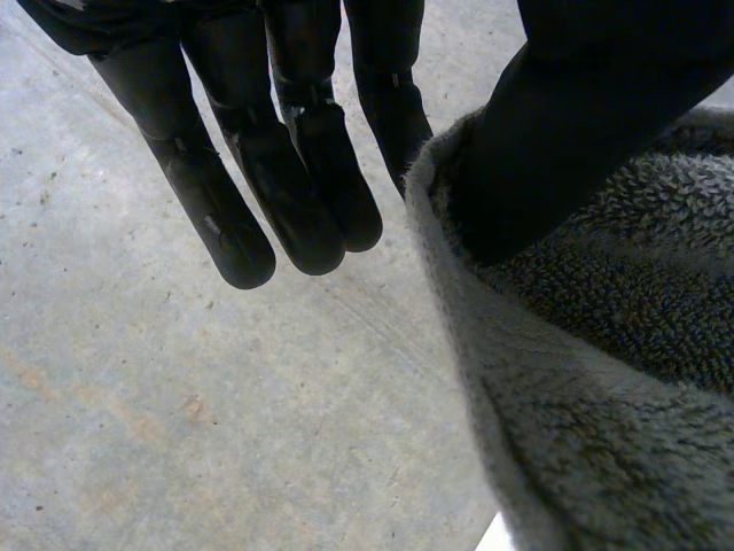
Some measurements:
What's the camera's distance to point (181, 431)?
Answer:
58.4 cm
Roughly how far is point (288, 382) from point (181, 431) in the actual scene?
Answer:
14.9 cm
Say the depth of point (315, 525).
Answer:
57.8 cm
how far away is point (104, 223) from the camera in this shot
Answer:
64.2 cm
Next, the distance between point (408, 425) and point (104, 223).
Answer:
52.0 cm
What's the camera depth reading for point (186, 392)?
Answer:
59.8 cm
